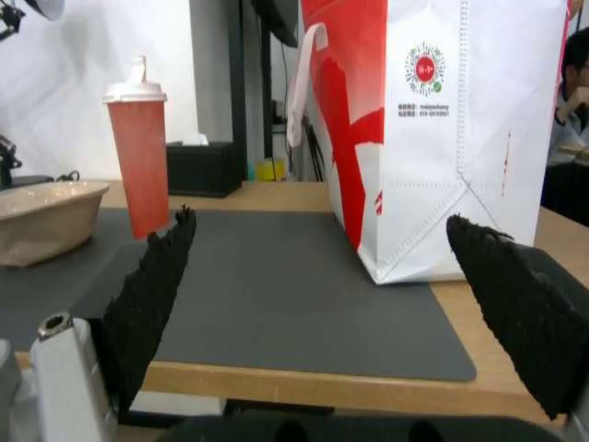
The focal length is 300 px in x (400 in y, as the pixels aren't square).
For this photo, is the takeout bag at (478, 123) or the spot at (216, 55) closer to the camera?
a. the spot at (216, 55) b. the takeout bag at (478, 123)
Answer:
b. the takeout bag at (478, 123)
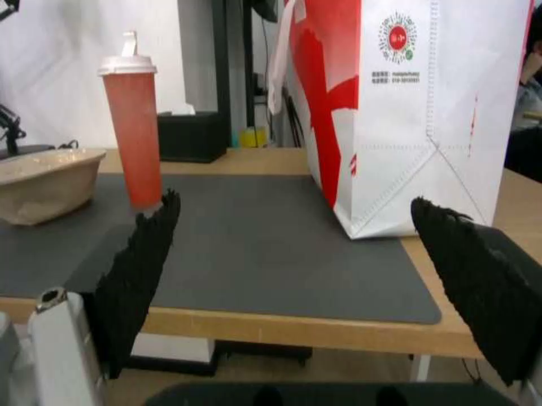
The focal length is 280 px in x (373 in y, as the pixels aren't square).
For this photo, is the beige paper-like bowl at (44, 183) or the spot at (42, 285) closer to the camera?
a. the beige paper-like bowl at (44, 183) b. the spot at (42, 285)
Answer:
b. the spot at (42, 285)
